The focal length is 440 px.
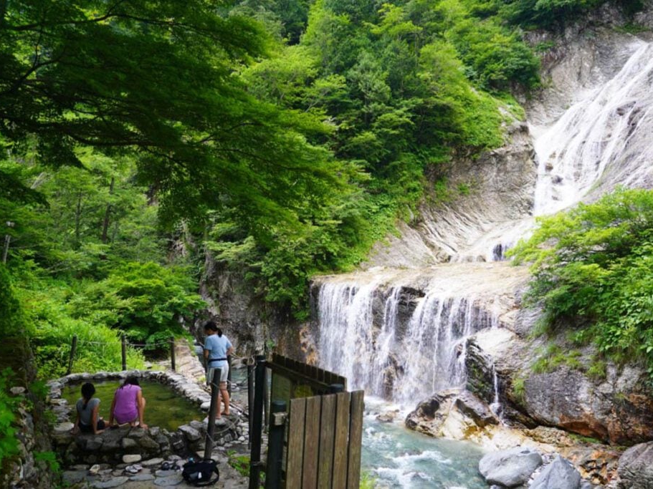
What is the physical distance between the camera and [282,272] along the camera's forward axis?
1576 centimetres

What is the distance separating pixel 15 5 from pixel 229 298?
14.8 meters

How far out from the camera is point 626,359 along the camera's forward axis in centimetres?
746

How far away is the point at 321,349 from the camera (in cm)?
1494

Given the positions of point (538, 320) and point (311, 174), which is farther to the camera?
point (538, 320)

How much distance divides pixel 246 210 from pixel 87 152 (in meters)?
8.43

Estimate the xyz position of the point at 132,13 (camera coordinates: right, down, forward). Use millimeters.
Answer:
(-1544, -1847, 3485)

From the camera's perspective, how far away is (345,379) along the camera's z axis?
9.15 ft

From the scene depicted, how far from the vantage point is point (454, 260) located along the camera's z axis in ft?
58.3

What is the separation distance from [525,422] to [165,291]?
10392mm

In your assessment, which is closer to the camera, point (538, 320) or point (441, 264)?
point (538, 320)

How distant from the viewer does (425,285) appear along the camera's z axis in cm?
1244

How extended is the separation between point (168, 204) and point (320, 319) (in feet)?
34.9

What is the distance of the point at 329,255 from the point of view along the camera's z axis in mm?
16501

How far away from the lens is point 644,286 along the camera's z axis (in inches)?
300

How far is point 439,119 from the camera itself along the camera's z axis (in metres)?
21.4

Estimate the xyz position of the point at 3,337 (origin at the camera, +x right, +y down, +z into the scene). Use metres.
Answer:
(-3.85, 1.11, 5.19)

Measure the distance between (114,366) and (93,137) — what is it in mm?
8192

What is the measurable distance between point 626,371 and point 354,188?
18.6 feet

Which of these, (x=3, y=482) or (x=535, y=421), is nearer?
(x=3, y=482)

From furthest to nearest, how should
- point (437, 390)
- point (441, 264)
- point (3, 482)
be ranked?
1. point (441, 264)
2. point (437, 390)
3. point (3, 482)

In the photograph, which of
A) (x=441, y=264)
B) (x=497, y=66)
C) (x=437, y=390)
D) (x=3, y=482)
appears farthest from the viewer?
(x=497, y=66)

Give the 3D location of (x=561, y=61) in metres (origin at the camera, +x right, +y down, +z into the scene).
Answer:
(14.46, -11.29, 27.06)
